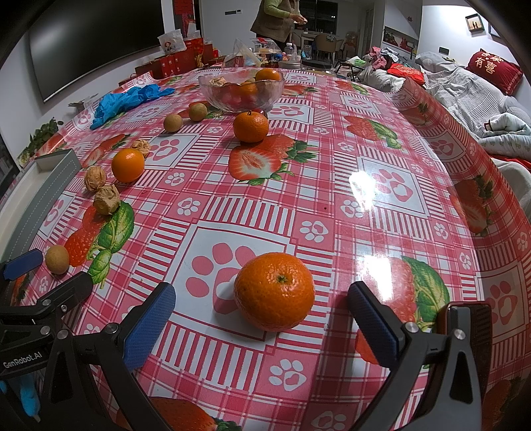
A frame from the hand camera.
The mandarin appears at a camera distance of 8.2 centimetres.
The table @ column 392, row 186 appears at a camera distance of 16.8 centimetres.
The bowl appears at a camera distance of 21.6 centimetres.
